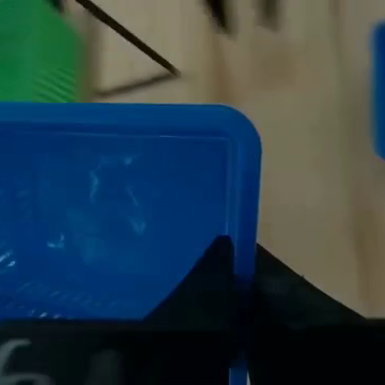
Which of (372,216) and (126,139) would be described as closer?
(126,139)

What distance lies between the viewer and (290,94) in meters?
0.357

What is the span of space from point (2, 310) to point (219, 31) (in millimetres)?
355

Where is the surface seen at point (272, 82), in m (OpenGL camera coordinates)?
(0.086, 0.117, -0.368)

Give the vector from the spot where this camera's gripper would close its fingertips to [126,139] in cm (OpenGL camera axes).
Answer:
(-4.6, 4.6, -6.2)

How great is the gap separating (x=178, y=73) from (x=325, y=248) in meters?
0.266

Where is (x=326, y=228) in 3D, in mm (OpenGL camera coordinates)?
(130, -35, -329)

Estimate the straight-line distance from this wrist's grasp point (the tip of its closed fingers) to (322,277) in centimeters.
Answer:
25.2

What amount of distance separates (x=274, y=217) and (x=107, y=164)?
0.221 metres

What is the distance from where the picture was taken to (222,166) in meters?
0.162

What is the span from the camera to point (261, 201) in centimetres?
36.1

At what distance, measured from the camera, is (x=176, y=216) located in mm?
175

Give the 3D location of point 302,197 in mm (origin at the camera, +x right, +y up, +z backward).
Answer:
(110, -5, -342)

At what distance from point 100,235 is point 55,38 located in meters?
0.178

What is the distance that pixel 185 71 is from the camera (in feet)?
1.380

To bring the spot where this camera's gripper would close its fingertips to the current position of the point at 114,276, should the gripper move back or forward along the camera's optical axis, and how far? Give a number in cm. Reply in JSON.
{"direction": "forward", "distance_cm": 8.2}

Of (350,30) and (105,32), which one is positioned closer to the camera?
(350,30)

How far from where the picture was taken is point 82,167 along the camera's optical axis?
18.0 cm

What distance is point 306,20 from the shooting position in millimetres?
357

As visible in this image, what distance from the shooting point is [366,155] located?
0.319 metres

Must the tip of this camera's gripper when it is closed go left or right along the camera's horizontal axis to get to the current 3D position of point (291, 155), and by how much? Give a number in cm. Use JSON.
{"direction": "right", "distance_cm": 8.7}

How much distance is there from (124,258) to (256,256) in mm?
115

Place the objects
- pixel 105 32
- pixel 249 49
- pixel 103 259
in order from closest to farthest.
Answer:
1. pixel 103 259
2. pixel 249 49
3. pixel 105 32

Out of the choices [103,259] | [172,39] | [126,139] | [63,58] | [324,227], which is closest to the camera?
[126,139]

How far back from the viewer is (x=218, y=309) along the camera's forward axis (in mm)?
62

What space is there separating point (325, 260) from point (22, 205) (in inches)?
10.45
